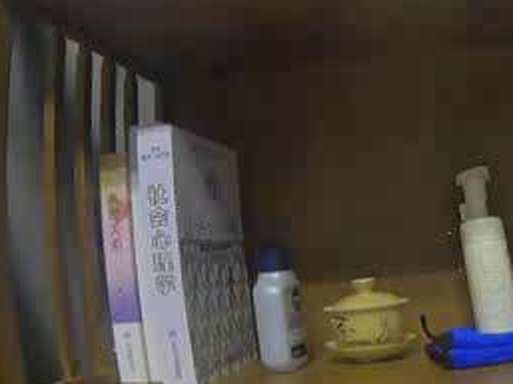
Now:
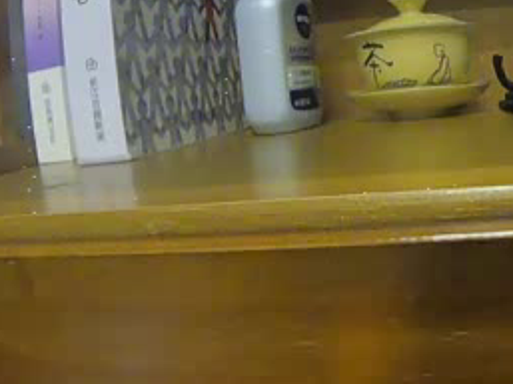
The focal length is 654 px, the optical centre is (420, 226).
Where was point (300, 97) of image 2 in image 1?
[296, 349]
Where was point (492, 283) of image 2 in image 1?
out of view
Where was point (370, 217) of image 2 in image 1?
out of view
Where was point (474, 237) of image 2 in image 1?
out of view
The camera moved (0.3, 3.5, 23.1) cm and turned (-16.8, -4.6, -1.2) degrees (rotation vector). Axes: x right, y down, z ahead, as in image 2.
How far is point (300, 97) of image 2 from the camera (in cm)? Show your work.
Same point in image 1: (296, 349)
Lens distortion: too large to triangulate
Estimated depth ≈ 36.4 cm
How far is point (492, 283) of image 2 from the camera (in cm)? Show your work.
Same point in image 1: out of view, so can't triangulate
Estimated depth ≈ 14.7 cm
